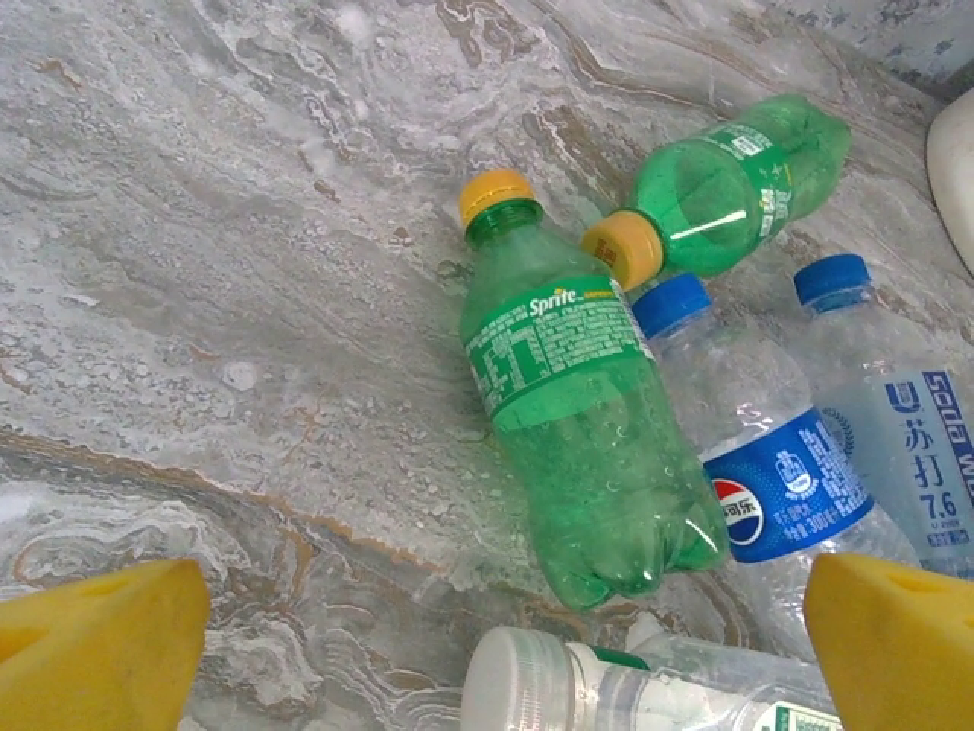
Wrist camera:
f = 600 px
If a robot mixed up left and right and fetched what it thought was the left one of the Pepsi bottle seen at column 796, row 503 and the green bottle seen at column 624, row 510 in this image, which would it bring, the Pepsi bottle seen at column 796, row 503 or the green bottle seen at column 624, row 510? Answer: The Pepsi bottle
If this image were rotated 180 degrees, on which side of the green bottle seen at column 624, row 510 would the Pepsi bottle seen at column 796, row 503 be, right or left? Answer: Left
